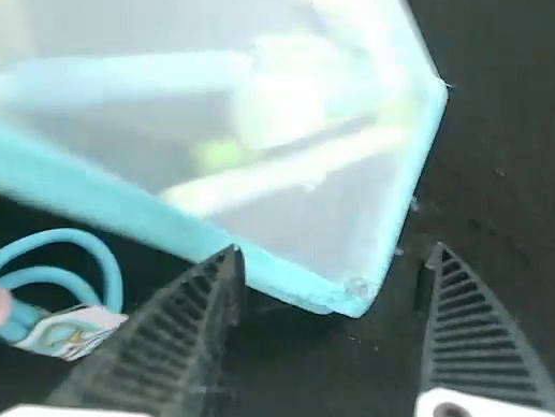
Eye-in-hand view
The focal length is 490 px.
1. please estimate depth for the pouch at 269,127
24.1 cm
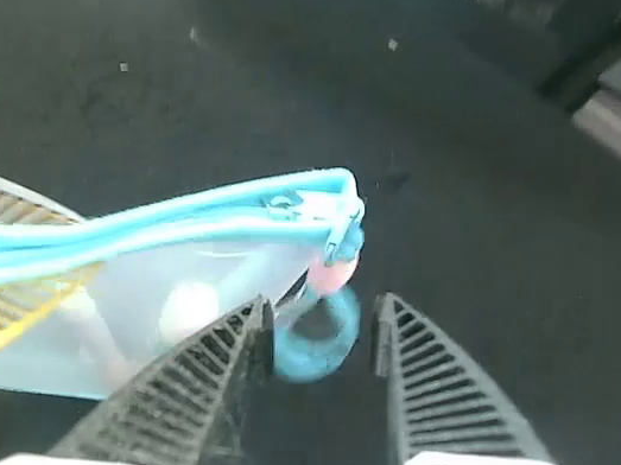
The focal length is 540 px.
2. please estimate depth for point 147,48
43.0 cm
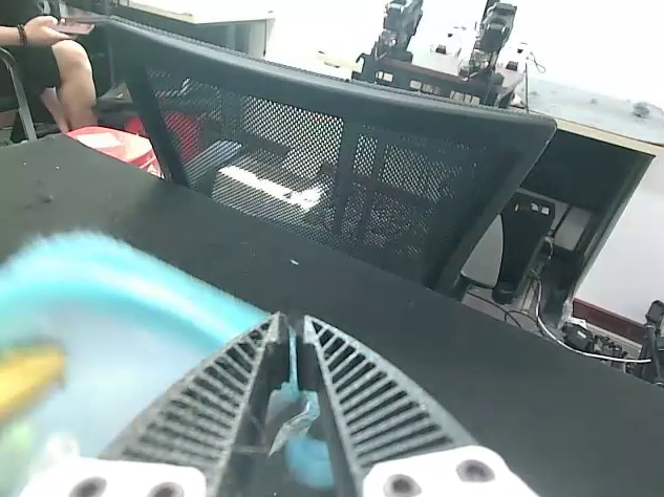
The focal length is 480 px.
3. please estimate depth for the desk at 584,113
133.7 cm
